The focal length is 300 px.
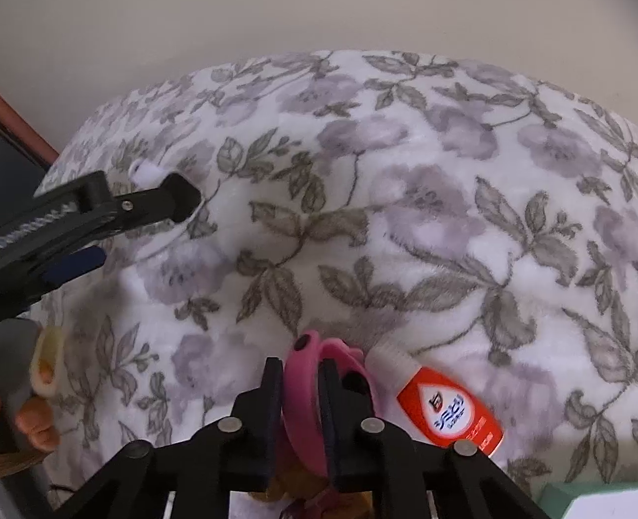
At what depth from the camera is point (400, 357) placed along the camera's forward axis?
132 mm

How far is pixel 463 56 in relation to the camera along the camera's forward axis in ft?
0.755

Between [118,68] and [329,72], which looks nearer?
[329,72]

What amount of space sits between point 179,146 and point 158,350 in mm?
209

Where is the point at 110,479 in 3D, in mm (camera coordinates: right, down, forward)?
(-49, 51, 45)

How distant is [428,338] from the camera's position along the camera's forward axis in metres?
0.140

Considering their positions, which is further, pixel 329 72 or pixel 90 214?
pixel 329 72

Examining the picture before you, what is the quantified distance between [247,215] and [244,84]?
0.198 m

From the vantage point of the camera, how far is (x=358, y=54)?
268 mm

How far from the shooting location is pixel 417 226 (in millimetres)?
165

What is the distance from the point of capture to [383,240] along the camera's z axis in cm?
16.7

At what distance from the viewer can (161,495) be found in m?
0.053

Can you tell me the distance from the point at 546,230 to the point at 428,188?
8.0 centimetres

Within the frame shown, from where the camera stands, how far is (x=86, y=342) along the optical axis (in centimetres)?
20.1

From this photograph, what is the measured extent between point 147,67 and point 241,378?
0.539m

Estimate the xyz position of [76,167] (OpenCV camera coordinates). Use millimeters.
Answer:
(-403, -169, 377)

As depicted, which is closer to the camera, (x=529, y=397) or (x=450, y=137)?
(x=529, y=397)

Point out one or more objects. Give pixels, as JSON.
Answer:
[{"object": "cream wall", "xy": [291, 3]}, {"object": "pink band", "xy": [300, 400]}, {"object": "teal-edged box", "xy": [613, 507]}]
